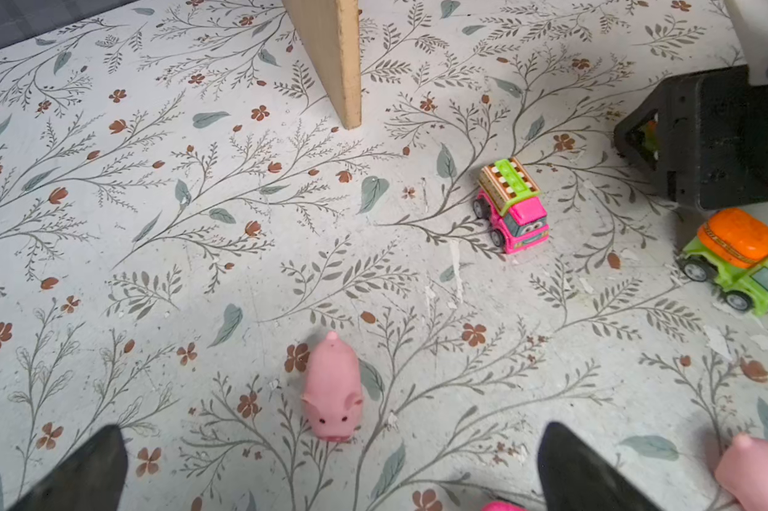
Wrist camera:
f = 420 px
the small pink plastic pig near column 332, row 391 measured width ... 3.1 cm
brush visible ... N
